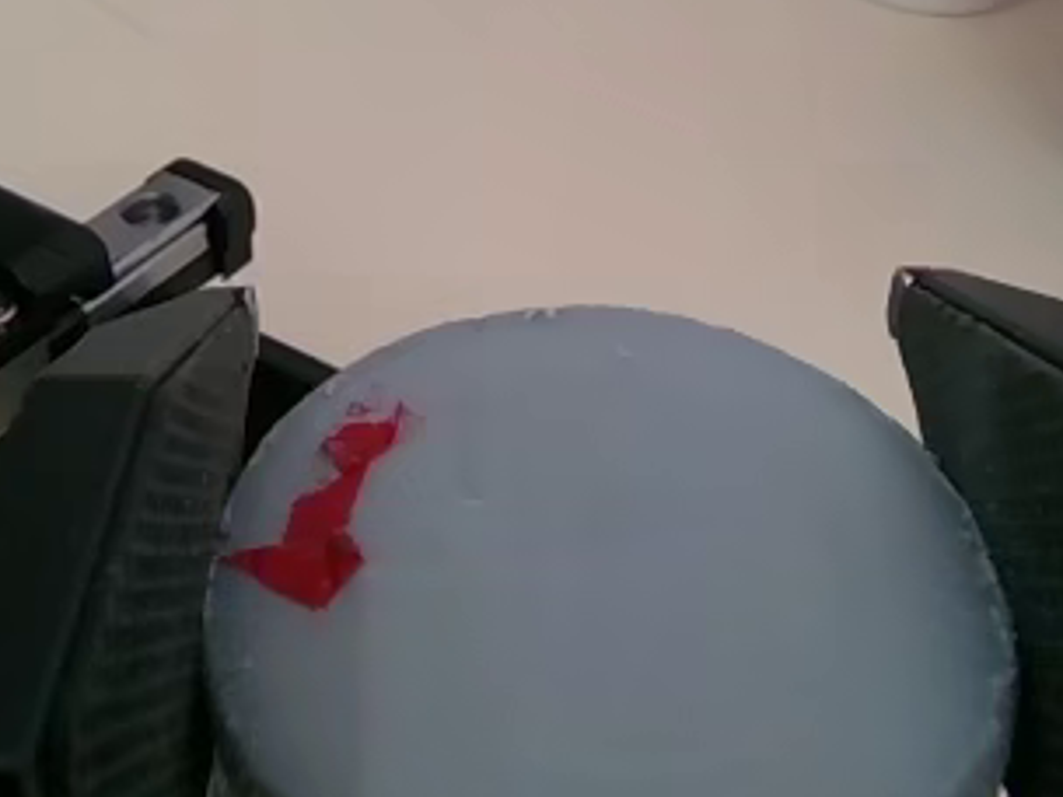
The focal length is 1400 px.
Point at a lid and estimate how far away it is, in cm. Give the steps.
Location: (606, 644)
Edges: (208, 683), (1012, 683)
Apparent size = 1012 - 208 = 804 px
True size ≈ 4.5 cm
Distance from the camera = focal length · true size / apparent size = 1400 · 4.5 / 804 = 7.8 cm
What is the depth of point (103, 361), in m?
0.085
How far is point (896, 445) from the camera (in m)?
0.091
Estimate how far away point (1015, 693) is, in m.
0.078
